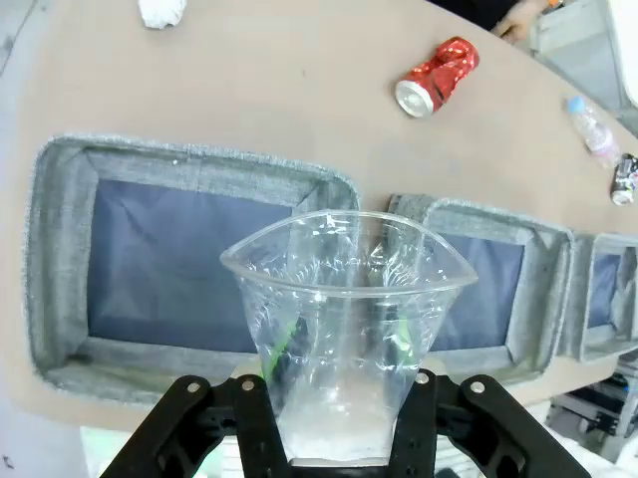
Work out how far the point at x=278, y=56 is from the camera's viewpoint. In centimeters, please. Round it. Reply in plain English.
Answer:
The depth of the point at x=278, y=56 is 36cm.
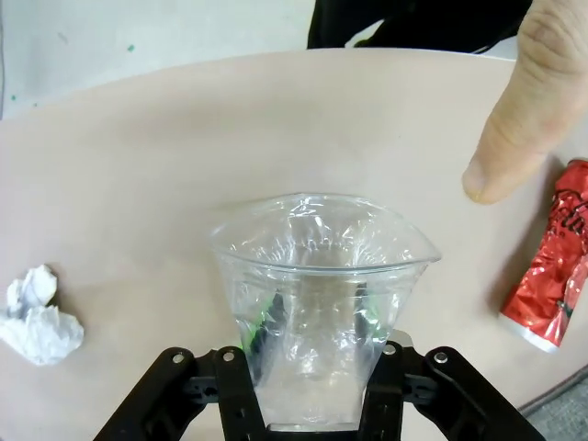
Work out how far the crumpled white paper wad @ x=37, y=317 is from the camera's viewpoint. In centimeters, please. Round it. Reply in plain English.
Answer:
The depth of the crumpled white paper wad @ x=37, y=317 is 13cm.
